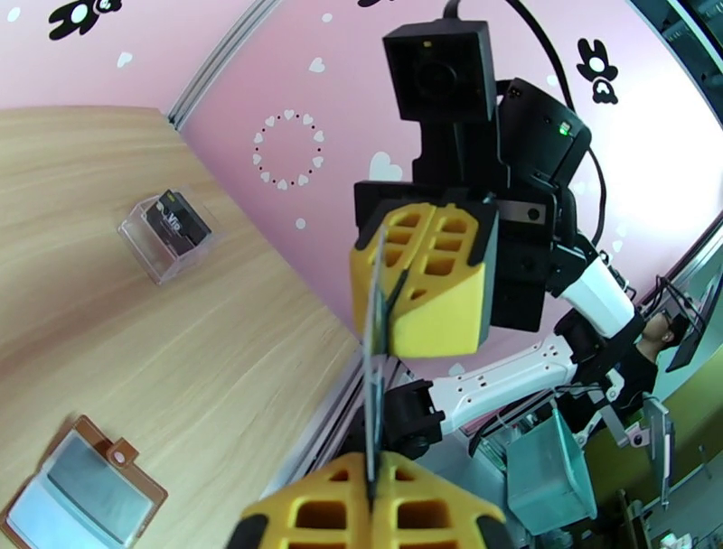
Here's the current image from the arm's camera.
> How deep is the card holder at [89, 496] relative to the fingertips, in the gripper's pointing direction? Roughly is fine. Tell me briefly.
4 centimetres or so.
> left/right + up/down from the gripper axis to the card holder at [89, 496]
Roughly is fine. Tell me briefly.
Go 23 centimetres left and 16 centimetres down.
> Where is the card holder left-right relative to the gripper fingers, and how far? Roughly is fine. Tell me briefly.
Looks like 23 centimetres left.
